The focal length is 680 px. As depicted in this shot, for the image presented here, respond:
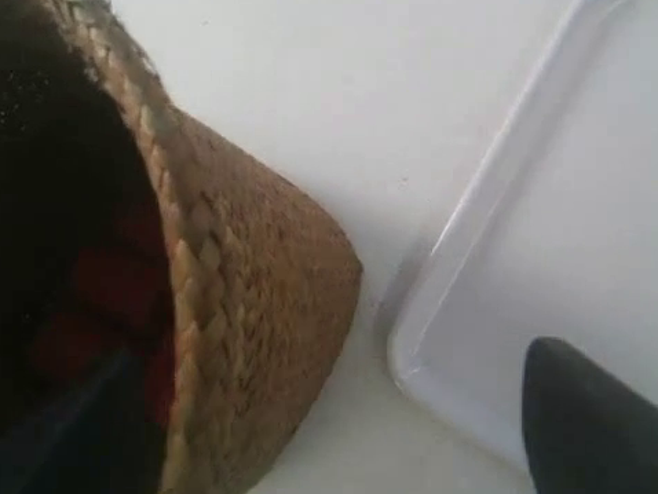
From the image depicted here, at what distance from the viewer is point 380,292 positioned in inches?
15.55

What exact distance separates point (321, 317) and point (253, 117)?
17.1 cm

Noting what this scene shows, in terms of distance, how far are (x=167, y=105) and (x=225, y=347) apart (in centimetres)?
6.5

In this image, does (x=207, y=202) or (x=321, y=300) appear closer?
(x=207, y=202)

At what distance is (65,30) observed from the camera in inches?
7.37

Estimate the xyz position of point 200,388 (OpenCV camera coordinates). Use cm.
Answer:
(-2.9, 3.2, 15.5)

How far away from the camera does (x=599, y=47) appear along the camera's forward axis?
0.38 meters

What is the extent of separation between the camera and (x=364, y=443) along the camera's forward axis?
0.39m

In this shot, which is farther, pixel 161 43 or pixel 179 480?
pixel 161 43

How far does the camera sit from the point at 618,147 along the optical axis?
37.3 cm

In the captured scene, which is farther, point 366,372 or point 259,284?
point 366,372

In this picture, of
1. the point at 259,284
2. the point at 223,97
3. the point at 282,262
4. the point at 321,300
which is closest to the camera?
the point at 259,284

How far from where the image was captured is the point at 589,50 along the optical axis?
0.38m

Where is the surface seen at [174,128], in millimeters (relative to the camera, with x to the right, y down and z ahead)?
(-39, -30, 172)

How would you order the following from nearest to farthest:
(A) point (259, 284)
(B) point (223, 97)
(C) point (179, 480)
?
(C) point (179, 480) < (A) point (259, 284) < (B) point (223, 97)

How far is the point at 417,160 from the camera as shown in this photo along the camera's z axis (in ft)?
1.31

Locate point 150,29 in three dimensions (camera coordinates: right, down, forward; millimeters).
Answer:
(-121, -147, 458)

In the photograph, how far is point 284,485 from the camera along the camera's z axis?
1.295 feet

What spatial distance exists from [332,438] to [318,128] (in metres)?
0.18

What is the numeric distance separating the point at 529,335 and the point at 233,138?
215 mm

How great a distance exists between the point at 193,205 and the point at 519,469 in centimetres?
27.2

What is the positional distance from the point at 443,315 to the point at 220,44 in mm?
227

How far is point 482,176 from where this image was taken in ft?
1.28
